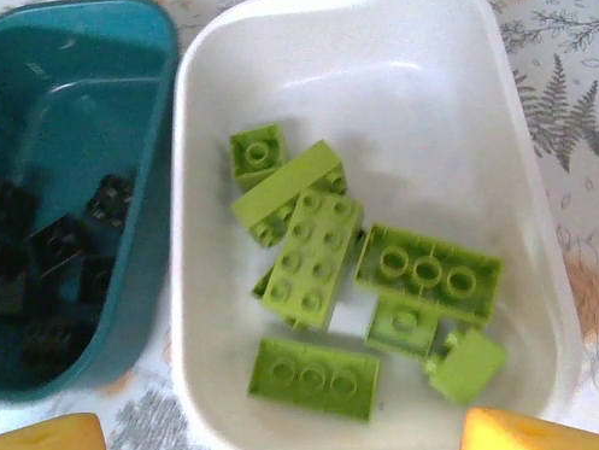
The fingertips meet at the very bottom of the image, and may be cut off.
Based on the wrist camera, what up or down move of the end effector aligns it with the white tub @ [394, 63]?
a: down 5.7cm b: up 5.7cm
b
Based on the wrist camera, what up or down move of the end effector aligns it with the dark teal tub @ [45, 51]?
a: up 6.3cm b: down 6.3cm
a
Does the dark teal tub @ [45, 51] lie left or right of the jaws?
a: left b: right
a
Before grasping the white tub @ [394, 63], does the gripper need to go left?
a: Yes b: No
b
